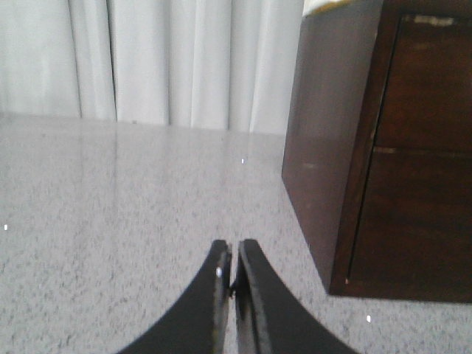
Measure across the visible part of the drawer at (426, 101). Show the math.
Actual size ~ 8.1 cm
Edges: (423, 149), (432, 16)
Apparent size = sqrt((432 - 423)**2 + (149 - 16)**2) = 133 px
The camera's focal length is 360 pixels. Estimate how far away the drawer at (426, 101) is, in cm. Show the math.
Depth = focal length * actual size / apparent size = 360 * 8.1 / 133 = 21.9 cm
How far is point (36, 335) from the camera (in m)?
0.219
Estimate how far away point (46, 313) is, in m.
0.237
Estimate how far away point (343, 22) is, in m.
0.279
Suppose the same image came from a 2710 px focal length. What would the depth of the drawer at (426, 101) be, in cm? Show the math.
Depth = focal length * actual size / apparent size = 2710 * 8.1 / 133 = 165.0 cm
